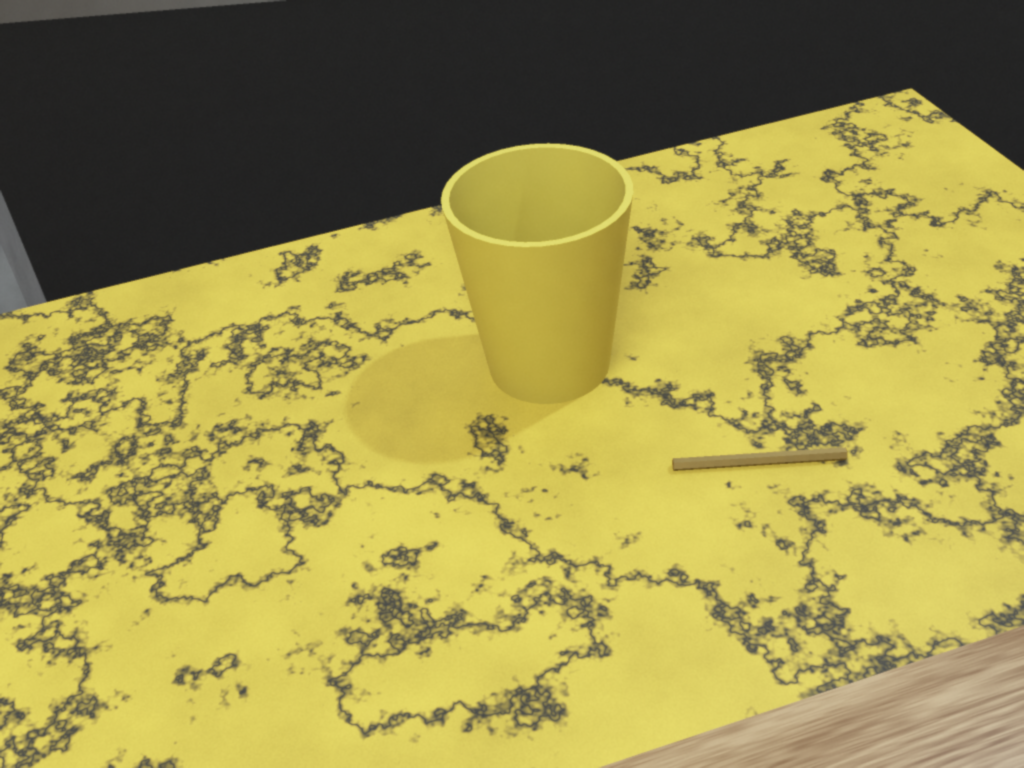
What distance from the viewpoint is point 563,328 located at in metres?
0.47

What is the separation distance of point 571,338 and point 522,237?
0.06 metres

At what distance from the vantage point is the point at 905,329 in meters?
0.52

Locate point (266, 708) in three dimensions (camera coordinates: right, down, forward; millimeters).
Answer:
(-82, 109, 399)

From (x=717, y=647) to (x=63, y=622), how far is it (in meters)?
0.23

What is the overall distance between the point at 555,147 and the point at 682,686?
224mm

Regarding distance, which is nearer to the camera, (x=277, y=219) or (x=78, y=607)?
(x=78, y=607)

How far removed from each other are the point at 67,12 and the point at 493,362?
3.16 metres

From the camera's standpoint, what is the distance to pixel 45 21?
127.76 inches

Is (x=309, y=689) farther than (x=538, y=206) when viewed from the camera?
No

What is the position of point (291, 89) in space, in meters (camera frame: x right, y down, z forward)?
(-0.522, -0.698, 2.818)

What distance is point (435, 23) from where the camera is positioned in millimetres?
3038

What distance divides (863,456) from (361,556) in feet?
0.65

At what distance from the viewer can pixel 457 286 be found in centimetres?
57.3

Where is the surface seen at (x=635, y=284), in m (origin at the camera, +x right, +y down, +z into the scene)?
(0.058, -0.047, 0.563)

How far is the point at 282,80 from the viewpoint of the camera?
285.8cm

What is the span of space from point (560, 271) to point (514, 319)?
1.26 inches

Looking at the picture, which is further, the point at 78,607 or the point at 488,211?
the point at 488,211

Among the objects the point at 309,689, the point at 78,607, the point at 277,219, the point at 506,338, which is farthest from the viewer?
the point at 277,219

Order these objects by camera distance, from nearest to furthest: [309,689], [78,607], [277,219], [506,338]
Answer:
1. [309,689]
2. [78,607]
3. [506,338]
4. [277,219]

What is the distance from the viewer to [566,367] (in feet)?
1.60

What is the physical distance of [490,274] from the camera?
1.495 ft

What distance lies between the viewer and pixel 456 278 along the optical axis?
578mm
